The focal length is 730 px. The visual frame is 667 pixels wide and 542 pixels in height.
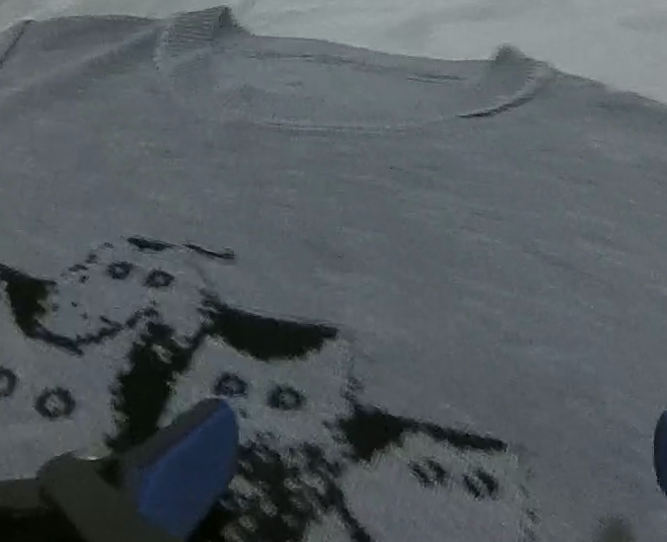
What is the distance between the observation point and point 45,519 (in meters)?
0.086

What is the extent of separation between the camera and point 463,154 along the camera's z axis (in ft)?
0.952

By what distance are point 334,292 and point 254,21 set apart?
229mm

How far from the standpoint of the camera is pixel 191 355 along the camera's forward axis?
22.7 centimetres

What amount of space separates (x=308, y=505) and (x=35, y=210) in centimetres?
17.0

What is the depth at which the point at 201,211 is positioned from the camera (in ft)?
0.911

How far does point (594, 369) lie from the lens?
209 millimetres

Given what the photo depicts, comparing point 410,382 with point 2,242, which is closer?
point 410,382

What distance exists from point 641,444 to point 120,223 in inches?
7.68

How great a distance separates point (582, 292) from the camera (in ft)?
0.757

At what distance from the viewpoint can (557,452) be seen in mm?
190

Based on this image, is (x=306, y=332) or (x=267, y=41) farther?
(x=267, y=41)

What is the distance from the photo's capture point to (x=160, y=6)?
430 mm

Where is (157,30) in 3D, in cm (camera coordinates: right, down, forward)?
(-9.7, -12.7, 38.3)

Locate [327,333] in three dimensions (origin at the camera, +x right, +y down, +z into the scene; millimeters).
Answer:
(-2, 19, 230)

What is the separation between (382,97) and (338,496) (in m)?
0.194

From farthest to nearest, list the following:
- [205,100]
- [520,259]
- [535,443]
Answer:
[205,100] → [520,259] → [535,443]

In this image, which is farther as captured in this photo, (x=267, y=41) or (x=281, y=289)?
(x=267, y=41)

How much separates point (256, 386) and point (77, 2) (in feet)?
1.107

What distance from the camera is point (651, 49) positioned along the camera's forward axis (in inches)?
14.35

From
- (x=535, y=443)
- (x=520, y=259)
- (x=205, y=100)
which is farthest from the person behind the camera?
(x=205, y=100)

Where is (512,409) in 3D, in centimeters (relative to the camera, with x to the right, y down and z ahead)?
(4.9, 3.8, 20.2)

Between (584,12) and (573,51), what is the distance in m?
0.059
